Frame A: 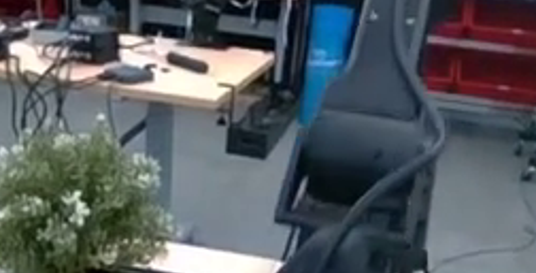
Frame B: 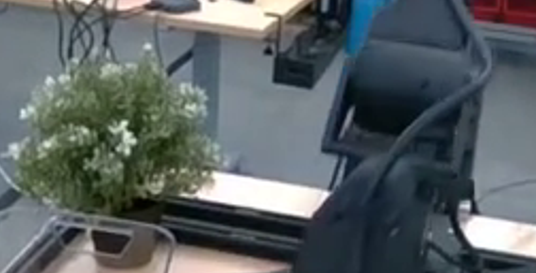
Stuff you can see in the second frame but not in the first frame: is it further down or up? down
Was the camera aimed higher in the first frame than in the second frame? yes
